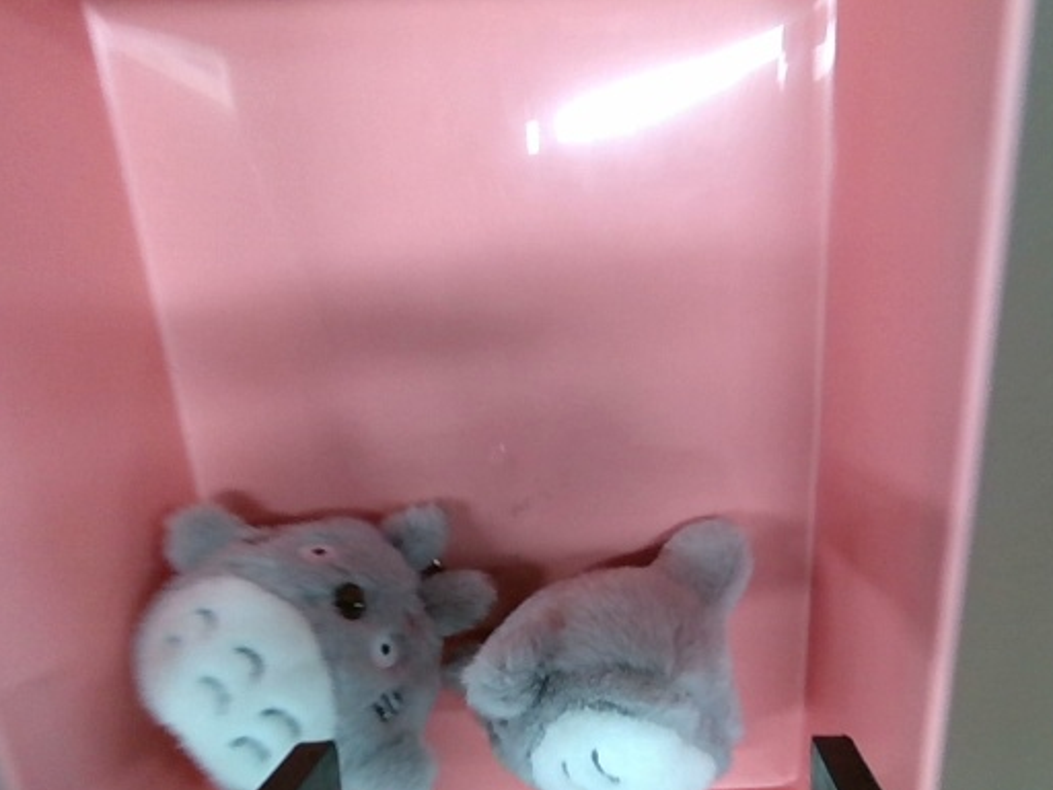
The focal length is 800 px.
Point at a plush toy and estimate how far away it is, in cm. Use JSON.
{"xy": [301, 632], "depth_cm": 23.5}
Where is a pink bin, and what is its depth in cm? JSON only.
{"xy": [593, 258], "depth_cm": 25.3}
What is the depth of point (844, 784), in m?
0.128
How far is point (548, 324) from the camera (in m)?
0.261
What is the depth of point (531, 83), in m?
0.236
